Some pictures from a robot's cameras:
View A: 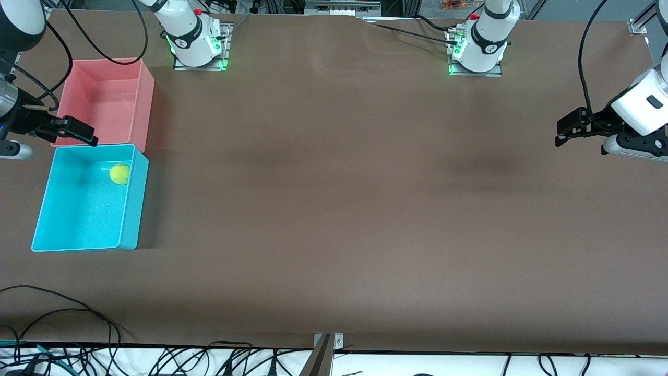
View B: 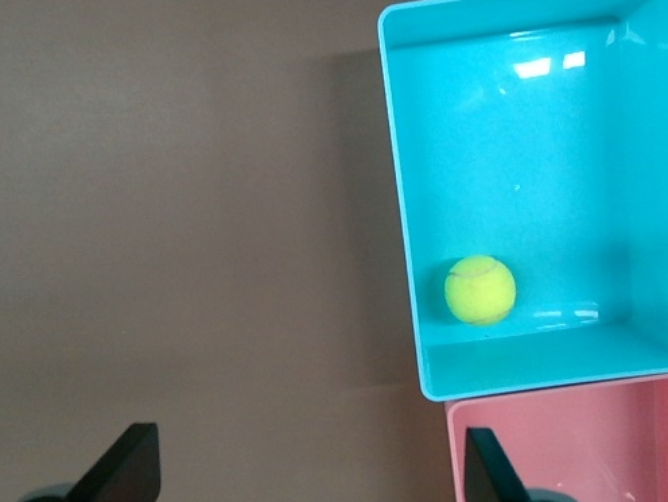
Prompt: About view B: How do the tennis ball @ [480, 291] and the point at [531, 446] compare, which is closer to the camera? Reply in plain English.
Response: The tennis ball @ [480, 291] is in front.

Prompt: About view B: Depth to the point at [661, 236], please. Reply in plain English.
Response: It's roughly 45.8 cm from the lens.

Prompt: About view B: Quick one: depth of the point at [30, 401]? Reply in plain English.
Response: Depth: 56.8 cm.

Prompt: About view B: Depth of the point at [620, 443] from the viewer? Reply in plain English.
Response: The camera is 54.0 cm from the point at [620, 443].

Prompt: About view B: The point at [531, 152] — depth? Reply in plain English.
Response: Its depth is about 50.2 cm.

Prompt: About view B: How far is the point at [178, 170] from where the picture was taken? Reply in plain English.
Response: 52.1 cm or so.

